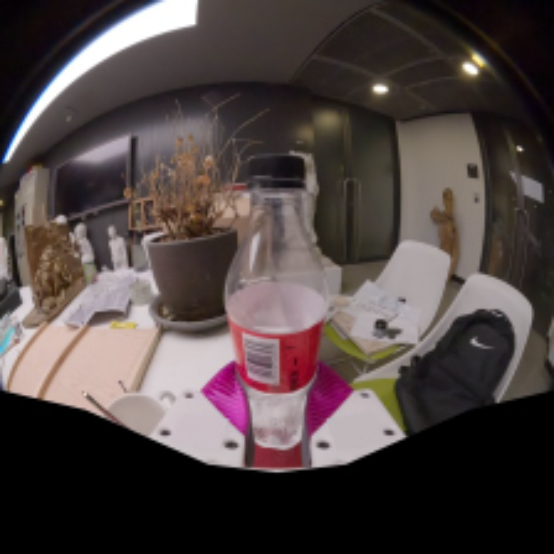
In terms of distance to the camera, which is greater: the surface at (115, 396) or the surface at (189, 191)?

the surface at (189, 191)

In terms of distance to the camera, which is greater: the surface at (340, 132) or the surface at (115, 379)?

the surface at (340, 132)

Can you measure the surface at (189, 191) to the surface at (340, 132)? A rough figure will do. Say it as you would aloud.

three hundred ten centimetres

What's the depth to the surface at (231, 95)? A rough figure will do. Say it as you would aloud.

one hundred ninety-nine centimetres

